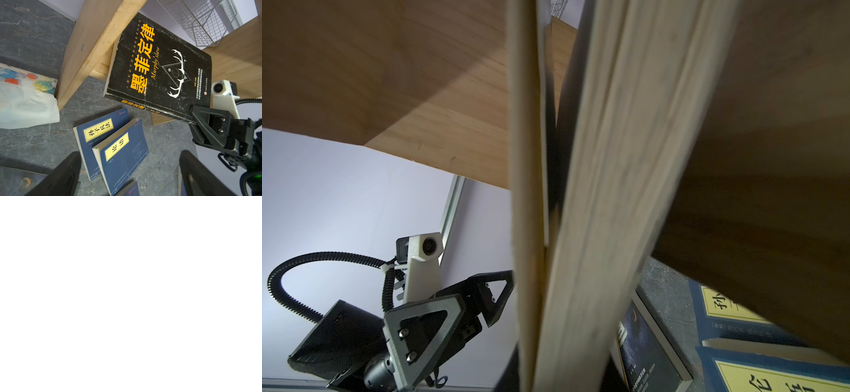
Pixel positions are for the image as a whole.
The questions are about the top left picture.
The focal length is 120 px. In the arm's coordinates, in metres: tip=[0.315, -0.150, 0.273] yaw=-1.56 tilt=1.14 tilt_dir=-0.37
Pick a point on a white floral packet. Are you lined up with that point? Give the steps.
White floral packet: pixel (3, 93)
Where the gripper would land if it went straight down: (54, 165)
Error right in the image: about -0.121 m
Error up in the image: about 0.101 m
Image right, in the arm's axes = (cos(yaw), sin(yaw)) = (cos(-1.56), sin(-1.56)) = (0.011, -1.000)
Image up, in the arm's axes = (-sin(yaw), cos(yaw)) = (1.000, 0.011)
Move = error right * image right + error up * image up = -0.121 * (0.011, -1.000) + 0.101 * (1.000, 0.011) = (0.100, 0.122) m
Target = tip + move = (0.315, -0.150) + (0.100, 0.122) = (0.415, -0.028) m
Distance to move = sqrt(0.100^2 + 0.122^2) = 0.158 m
Lined up (within 0.02 m)? 0.158 >= 0.02, so no
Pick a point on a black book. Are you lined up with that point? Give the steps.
Black book: pixel (158, 66)
Where the gripper would land if it went straight down: (54, 165)
Error right in the image: about 0.067 m
Error up in the image: about 0.131 m
Image right, in the arm's axes = (cos(yaw), sin(yaw)) = (cos(-1.56), sin(-1.56)) = (0.011, -1.000)
Image up, in the arm's axes = (-sin(yaw), cos(yaw)) = (1.000, 0.011)
Move = error right * image right + error up * image up = 0.067 * (0.011, -1.000) + 0.131 * (1.000, 0.011) = (0.132, -0.066) m
Target = tip + move = (0.315, -0.150) + (0.132, -0.066) = (0.447, -0.216) m
Distance to move = sqrt(0.132^2 + (-0.066)^2) = 0.148 m
Lined up (within 0.02 m)? 0.148 >= 0.02, so no
